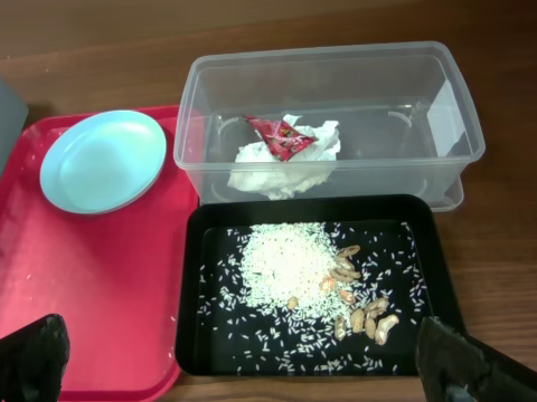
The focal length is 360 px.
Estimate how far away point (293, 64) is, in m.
0.466
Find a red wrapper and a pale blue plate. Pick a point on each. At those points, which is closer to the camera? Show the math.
Red wrapper: pixel (285, 141), depth ≈ 44.8 cm
Pale blue plate: pixel (104, 160), depth ≈ 53.0 cm
Comparison: 44.8 < 53.0
Closer: red wrapper
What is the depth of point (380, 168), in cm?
36.3
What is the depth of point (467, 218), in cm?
41.8
